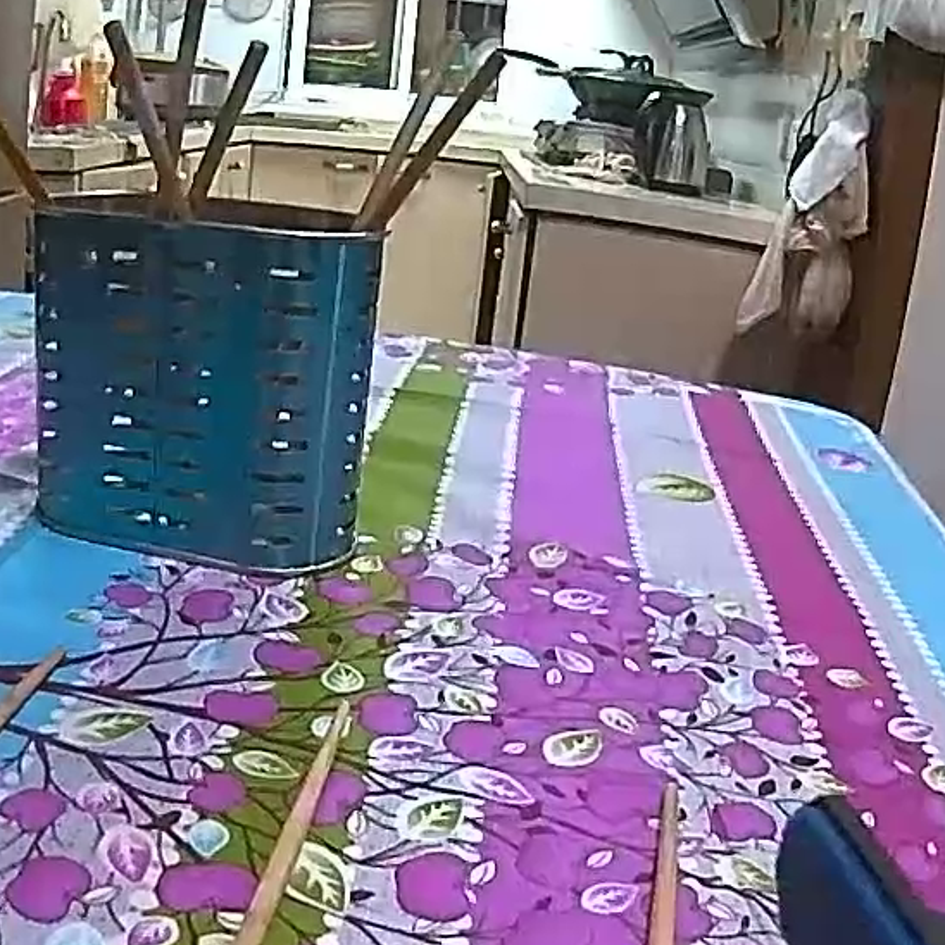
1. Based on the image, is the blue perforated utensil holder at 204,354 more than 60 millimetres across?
Yes
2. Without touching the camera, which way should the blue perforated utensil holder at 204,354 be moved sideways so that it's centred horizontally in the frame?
right
